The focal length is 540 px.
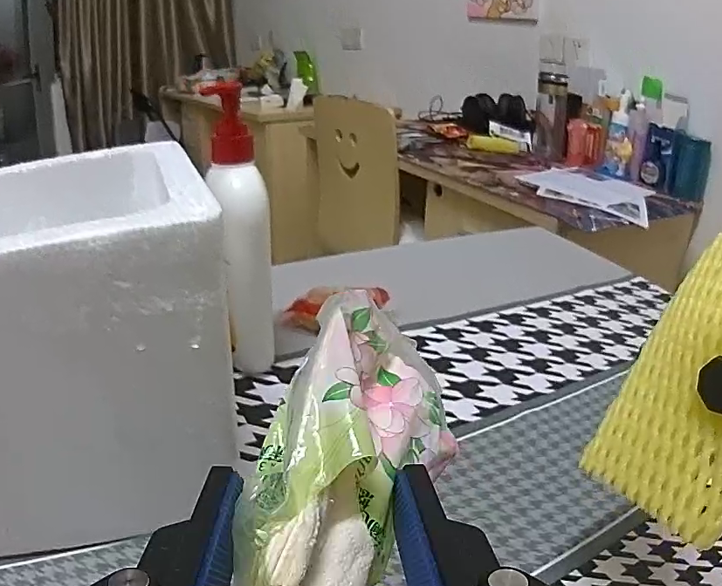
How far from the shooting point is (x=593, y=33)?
120.4 cm

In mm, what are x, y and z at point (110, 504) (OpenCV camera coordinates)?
(-117, 98, 218)

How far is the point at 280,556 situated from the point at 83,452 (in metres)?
0.153

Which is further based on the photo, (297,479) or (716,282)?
(716,282)

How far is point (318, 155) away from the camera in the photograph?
1.492 m

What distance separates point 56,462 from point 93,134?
3.604m

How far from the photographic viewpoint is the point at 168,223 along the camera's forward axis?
0.589ft

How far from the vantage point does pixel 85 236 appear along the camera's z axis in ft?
0.553

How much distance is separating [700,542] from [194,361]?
203mm

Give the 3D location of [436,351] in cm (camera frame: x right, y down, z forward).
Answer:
(5.9, 4.5, 41.4)

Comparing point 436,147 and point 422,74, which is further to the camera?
point 422,74

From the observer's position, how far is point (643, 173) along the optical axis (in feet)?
3.585

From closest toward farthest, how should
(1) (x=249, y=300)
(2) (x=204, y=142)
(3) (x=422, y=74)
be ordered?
(1) (x=249, y=300)
(3) (x=422, y=74)
(2) (x=204, y=142)

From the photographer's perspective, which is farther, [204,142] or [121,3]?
[121,3]

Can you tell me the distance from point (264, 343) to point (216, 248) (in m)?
0.184

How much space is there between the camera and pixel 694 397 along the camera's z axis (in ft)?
0.532

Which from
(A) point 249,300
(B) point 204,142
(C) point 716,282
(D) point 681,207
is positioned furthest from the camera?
(B) point 204,142

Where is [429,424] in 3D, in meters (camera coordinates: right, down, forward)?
(0.017, 0.032, 0.130)

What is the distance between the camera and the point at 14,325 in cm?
16.7

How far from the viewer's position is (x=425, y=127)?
4.751 feet

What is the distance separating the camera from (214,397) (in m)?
0.217

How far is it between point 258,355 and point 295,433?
0.880 ft
